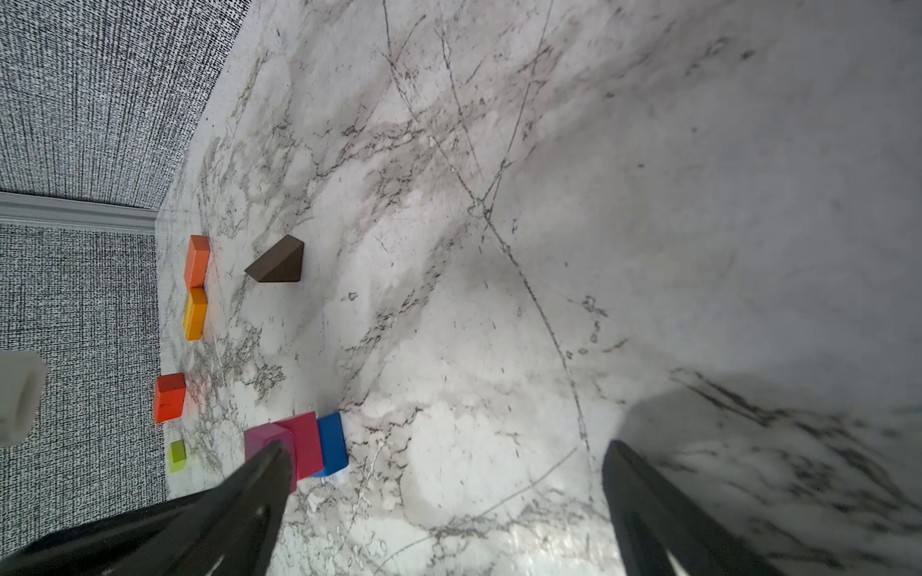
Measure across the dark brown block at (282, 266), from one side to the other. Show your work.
Physical span: about 3.0 cm
Edges: (268, 250), (295, 281)
Span in pixels = sqrt((295 - 268)^2 + (281 - 250)^2) = 41 px
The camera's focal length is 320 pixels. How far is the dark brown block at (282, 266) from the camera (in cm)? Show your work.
Depth = focal length * physical span / span in pixels = 320 * 3.0 / 41 = 23.4 cm
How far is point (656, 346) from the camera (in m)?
0.092
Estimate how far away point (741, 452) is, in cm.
8.0
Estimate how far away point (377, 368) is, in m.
0.175
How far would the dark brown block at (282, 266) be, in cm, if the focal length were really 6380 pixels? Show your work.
Depth = focal length * physical span / span in pixels = 6380 * 3.0 / 41 = 466.8 cm
